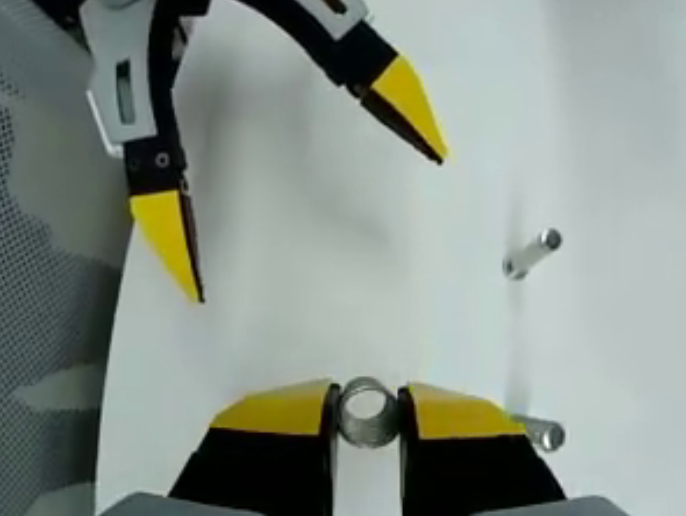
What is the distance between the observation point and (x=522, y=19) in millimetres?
331

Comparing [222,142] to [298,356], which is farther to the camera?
[222,142]

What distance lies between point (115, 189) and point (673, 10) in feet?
1.617

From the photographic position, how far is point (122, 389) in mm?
267

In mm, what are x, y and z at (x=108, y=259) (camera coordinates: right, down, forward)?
(-154, 6, 298)

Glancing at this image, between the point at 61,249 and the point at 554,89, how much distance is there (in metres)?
0.348

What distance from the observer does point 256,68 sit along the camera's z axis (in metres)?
0.320

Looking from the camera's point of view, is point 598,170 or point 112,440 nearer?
point 112,440

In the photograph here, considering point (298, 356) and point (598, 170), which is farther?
point (598, 170)

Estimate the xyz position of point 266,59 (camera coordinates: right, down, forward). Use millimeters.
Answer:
(-55, -138, 322)

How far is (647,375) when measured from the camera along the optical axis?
26.4 centimetres

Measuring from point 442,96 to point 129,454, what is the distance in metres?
0.303

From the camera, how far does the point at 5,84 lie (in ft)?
0.684

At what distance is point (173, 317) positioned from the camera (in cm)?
27.7

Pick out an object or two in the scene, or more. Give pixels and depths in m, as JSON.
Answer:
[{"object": "held spring", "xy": [363, 410], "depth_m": 0.125}]

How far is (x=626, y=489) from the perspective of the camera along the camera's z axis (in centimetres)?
24.5

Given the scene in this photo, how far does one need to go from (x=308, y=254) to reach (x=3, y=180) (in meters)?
0.182

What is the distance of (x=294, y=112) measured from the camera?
0.310 m
